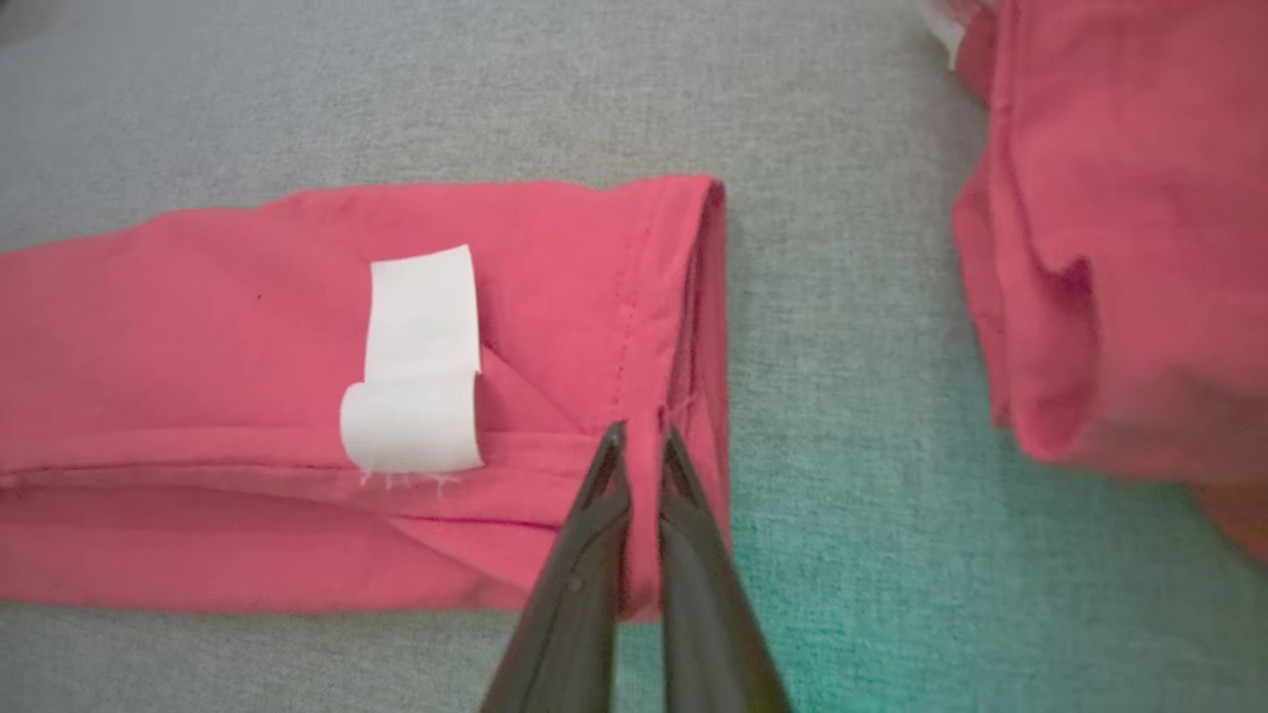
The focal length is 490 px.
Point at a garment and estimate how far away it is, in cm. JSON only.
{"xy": [191, 501], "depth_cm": 13.4}
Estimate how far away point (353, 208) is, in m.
0.146
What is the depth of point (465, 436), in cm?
10.2
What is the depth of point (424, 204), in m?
0.142
